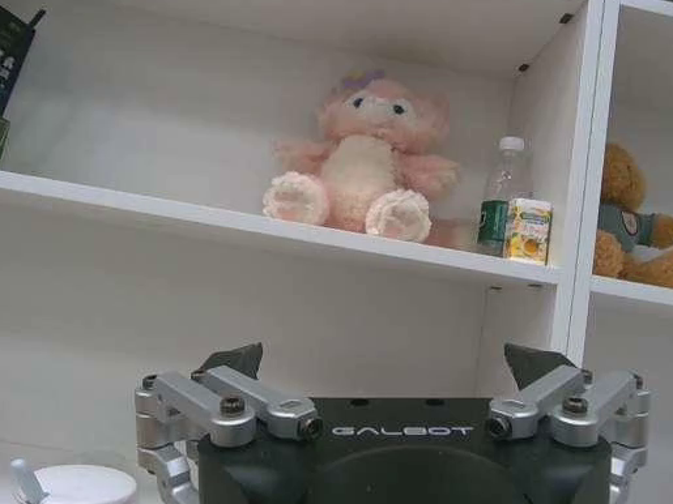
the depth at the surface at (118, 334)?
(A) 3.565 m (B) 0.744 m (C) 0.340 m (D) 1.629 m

(B)

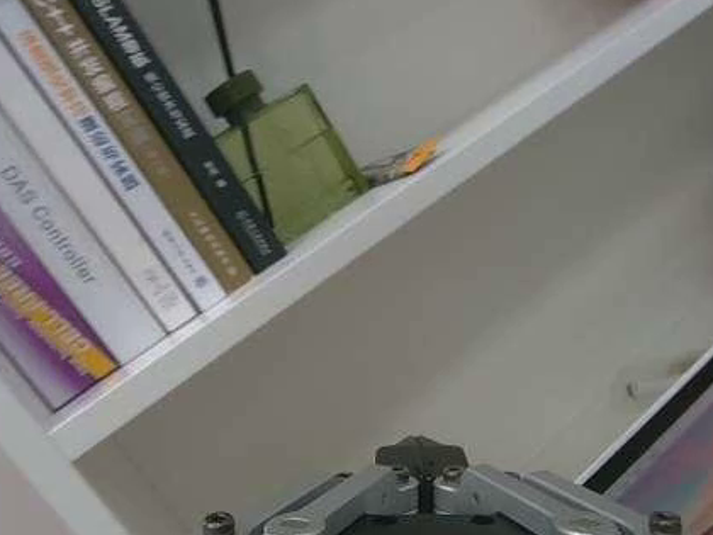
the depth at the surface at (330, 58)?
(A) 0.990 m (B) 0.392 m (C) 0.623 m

(C)

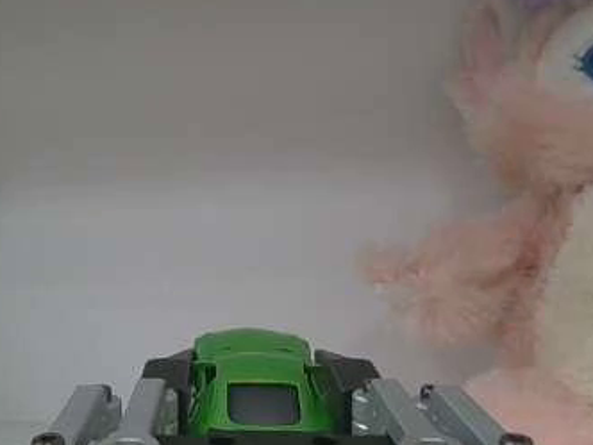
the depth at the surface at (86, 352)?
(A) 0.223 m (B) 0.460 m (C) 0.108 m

(B)

